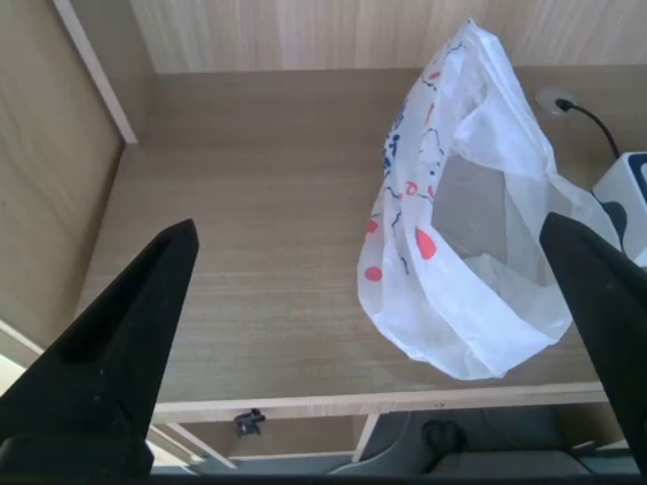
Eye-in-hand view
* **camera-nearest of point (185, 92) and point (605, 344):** point (605, 344)
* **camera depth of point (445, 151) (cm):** 40
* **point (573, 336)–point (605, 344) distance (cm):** 36
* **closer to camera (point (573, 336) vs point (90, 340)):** point (90, 340)
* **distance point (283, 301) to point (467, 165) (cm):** 26
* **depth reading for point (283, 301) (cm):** 42
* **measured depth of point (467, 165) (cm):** 51
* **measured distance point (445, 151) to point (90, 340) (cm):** 36
